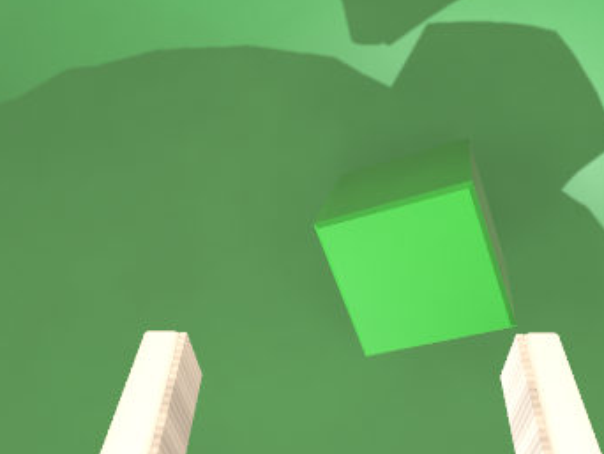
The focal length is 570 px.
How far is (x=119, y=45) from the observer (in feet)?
0.425

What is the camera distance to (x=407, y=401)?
7.32 inches

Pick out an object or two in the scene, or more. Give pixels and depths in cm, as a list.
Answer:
- bowl (368, 27): 13.9 cm
- cube (415, 251): 13.0 cm

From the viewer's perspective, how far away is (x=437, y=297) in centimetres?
13.3

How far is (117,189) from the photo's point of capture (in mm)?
159

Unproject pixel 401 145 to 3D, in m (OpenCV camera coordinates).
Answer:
(0.029, -0.023, 0.159)

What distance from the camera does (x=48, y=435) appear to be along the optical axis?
6.17 inches

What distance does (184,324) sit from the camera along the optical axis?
18.2 cm

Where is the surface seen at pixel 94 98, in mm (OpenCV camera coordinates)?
(-49, -31, 138)

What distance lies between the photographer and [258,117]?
0.533ft

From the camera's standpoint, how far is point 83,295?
0.537 ft
